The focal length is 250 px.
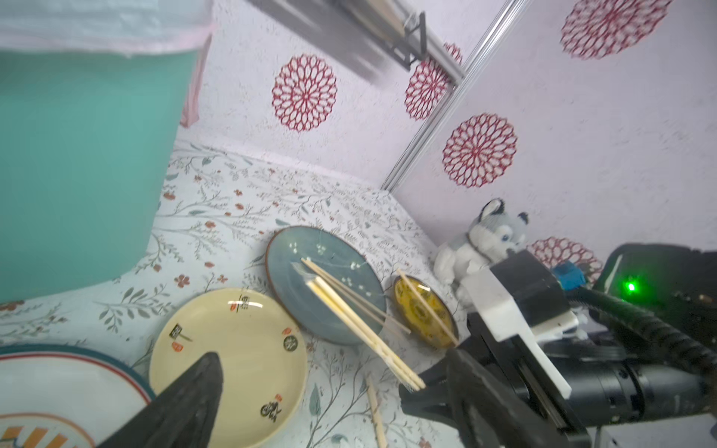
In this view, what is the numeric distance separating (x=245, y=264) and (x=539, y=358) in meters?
0.33

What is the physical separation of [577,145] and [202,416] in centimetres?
84.1

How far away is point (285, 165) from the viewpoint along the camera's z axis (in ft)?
2.16

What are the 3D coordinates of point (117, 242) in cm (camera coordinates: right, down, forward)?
(-19.7, 1.8, 22.2)

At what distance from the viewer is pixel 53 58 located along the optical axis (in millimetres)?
116

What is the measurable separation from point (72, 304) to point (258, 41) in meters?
0.49

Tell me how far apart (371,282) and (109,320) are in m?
0.34

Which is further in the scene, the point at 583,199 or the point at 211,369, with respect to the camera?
the point at 583,199

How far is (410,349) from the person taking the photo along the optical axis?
1.333 ft

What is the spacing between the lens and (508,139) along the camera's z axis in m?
0.71

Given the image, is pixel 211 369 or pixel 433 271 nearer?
pixel 211 369

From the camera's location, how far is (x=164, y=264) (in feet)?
0.96

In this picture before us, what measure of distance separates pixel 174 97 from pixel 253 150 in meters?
0.45

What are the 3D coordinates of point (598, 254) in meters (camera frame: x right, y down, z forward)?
(0.584, 0.071, 0.567)

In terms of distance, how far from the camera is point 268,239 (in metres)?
0.41

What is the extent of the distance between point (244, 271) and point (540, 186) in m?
0.74

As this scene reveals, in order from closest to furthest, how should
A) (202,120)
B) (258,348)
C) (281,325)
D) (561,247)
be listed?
(258,348) < (281,325) < (202,120) < (561,247)

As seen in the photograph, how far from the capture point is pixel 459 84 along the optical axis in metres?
0.80

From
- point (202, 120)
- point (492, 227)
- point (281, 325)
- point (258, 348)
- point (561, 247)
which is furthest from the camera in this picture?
point (561, 247)

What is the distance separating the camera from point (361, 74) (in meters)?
0.64

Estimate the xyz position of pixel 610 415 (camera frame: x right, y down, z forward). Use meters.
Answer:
(0.176, 0.118, 0.163)

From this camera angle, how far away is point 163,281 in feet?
0.91

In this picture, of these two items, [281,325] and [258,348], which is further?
[281,325]
